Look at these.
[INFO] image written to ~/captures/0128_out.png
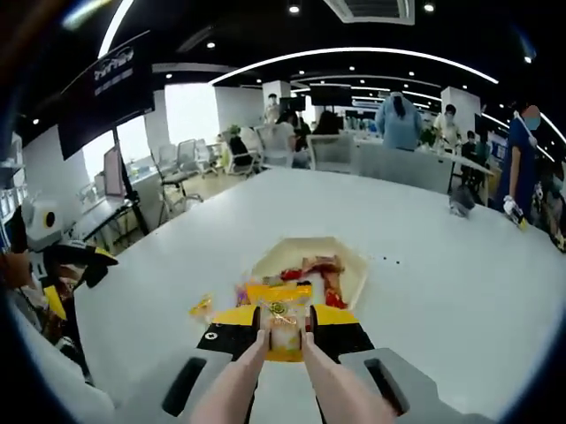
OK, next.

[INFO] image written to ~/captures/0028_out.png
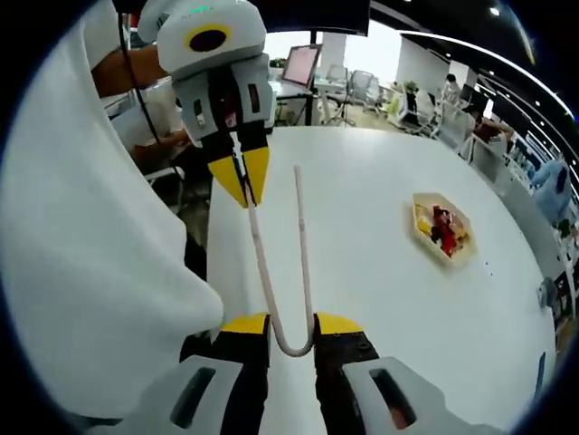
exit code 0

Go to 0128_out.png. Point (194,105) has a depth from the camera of 4.07 m.
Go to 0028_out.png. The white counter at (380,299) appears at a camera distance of 0.25 m.
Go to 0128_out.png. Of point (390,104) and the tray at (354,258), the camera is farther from point (390,104).
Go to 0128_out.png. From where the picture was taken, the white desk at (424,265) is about 0.33 m away.
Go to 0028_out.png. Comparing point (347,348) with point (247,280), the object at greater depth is point (247,280).
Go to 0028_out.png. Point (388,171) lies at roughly 0.49 m from the camera.
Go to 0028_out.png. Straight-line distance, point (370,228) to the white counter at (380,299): 0.14 m.
